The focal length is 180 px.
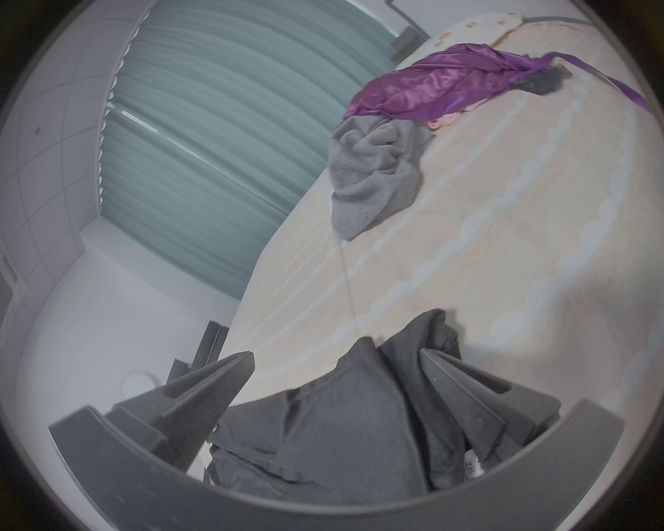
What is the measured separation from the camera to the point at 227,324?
2198 millimetres

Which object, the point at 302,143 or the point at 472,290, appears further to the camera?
the point at 302,143

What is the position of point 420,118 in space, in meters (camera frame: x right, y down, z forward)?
(0.148, -0.245, 0.227)

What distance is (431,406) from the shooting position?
0.085 meters

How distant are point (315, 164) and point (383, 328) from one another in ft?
4.732

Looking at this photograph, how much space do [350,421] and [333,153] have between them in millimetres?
316

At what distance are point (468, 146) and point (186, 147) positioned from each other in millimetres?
1869

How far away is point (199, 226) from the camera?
1.621 m

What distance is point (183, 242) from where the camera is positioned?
5.677 ft

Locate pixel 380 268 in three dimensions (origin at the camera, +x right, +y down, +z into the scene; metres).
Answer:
(0.056, 0.003, 0.199)

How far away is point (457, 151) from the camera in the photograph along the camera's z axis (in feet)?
0.577

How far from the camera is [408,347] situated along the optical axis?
113mm

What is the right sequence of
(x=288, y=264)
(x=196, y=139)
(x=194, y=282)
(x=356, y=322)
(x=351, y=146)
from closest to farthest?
(x=356, y=322), (x=351, y=146), (x=288, y=264), (x=196, y=139), (x=194, y=282)

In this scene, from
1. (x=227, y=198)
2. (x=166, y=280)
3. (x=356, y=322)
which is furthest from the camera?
(x=166, y=280)

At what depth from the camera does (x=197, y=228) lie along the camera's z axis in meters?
1.635

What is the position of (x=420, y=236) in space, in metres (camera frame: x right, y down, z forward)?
(0.091, -0.029, 0.171)

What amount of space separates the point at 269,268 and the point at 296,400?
24.37 inches

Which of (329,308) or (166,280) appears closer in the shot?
(329,308)

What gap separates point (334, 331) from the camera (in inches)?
8.13

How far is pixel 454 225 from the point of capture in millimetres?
141

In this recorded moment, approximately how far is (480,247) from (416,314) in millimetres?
74

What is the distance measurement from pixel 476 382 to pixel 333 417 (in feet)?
0.453
